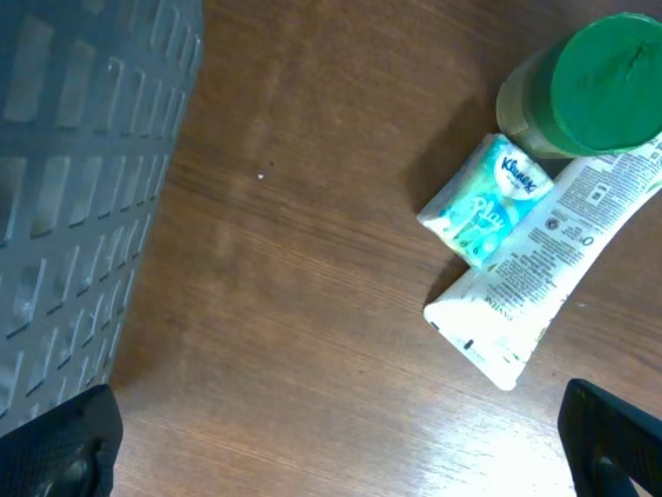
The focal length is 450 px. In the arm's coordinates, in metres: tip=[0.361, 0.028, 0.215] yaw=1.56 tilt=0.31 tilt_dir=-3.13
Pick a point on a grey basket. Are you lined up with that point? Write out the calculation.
Grey basket: at (25, 180)
Where the gripper would land: (344, 250)
Gap right in the image ≈ -0.091 m
Gap up in the image ≈ 0.047 m
Image right, in the arm's axes = (cos(yaw), sin(yaw)) = (cos(1.56), sin(1.56)) = (0.011, 1.000)
Image up, in the arm's axes = (-sin(yaw), cos(yaw)) = (-1.000, 0.011)
Move = gap right × image right + gap up × image up = -0.091 × (0.011, 1.000) + 0.047 × (-1.000, 0.011) = (-0.048, -0.090) m
Target = tip + move = (0.361, 0.028) + (-0.048, -0.090) = (0.313, -0.062) m
Length of the move = √((-0.048)² + (-0.090)²) = 0.102 m
Lined up (within 0.02 m)? 0.102 ≥ 0.02, so no
